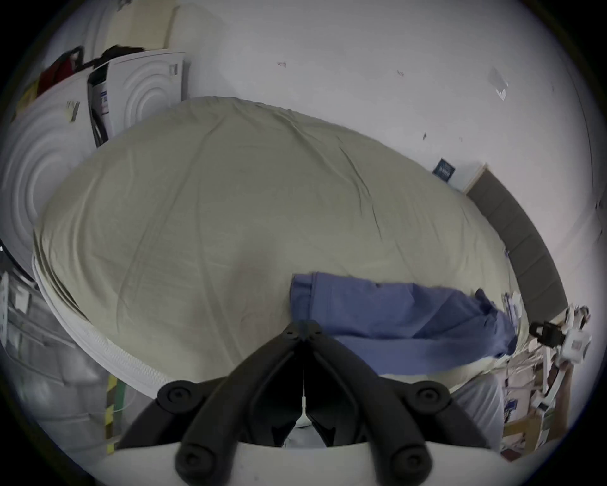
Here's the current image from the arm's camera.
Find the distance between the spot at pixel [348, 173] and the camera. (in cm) 45.1 centimeters
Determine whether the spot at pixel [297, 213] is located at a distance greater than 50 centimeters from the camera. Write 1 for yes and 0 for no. 0
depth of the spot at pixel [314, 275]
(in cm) 24.4 centimeters
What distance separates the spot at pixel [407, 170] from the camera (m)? 0.719 meters
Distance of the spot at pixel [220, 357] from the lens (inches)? 6.3 inches
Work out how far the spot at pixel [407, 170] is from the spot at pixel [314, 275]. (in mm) 781 millimeters
